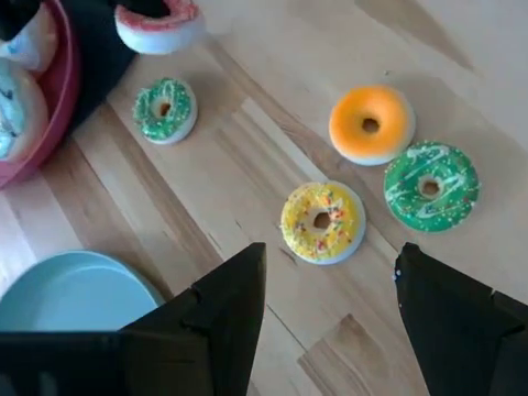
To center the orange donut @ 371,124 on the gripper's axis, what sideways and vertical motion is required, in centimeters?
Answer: Move the gripper 2.9 centimeters right and 2.6 centimeters up.
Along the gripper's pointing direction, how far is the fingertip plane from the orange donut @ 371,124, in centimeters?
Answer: The orange donut @ 371,124: 11.8 centimeters.
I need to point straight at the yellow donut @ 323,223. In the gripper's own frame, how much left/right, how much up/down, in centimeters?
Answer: Shift 0.1 centimeters right and 3.0 centimeters down.
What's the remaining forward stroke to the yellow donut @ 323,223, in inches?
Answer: Close to 3.9 inches.
